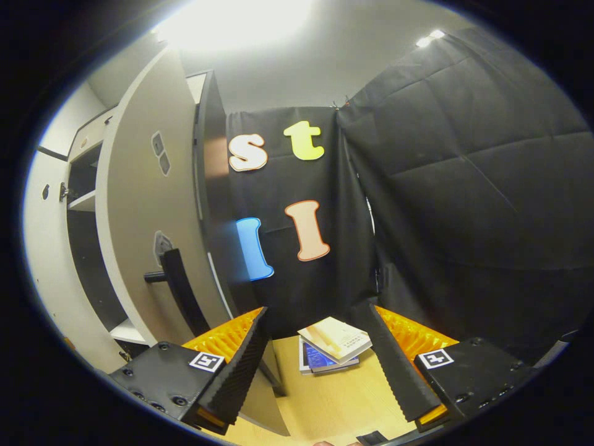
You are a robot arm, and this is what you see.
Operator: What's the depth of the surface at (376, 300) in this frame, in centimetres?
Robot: 83.0
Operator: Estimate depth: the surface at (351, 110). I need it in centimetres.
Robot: 83.4
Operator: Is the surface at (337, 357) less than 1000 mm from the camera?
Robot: yep
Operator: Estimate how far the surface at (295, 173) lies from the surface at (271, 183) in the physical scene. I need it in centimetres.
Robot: 12.4
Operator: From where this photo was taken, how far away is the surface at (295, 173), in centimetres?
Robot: 87.3
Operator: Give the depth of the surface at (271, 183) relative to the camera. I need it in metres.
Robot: 0.837
